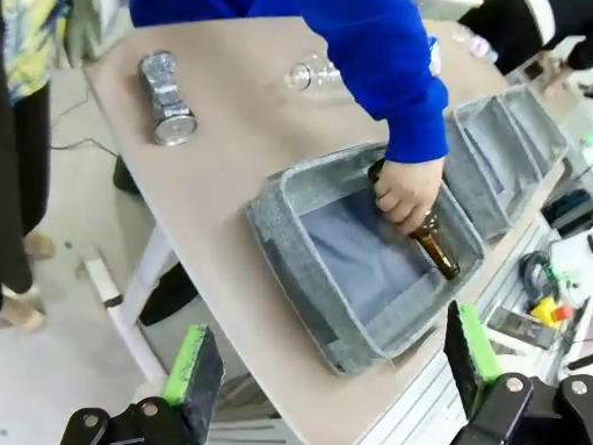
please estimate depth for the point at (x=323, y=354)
Roughly 0.453 meters from the viewpoint.
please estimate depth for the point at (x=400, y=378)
Roughly 0.496 meters from the viewpoint.
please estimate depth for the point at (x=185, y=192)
Roughly 0.462 meters from the viewpoint.
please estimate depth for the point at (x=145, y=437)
Roughly 0.089 meters from the viewpoint.
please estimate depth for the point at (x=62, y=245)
Roughly 1.190 meters from the viewpoint.
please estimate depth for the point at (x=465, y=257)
Roughly 0.592 meters from the viewpoint.
